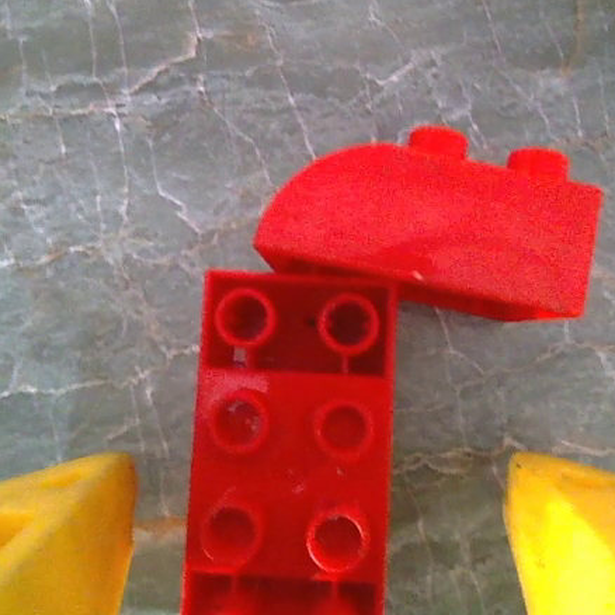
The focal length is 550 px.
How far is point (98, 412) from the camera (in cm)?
10.6
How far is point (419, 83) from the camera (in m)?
0.112
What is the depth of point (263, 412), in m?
0.083
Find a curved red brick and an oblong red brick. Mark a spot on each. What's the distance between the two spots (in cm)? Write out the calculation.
Curved red brick: at (427, 236), depth ≈ 7.7 cm
Oblong red brick: at (294, 448), depth ≈ 8.5 cm
Offset across the image ≈ 3.8 cm
Depth offset = 8.5 − 7.7 = 0.8 cm
Straight-line distance = √(offset across the image² + depth offset²) = √(3.8² + 0.8²) = 3.9 cm
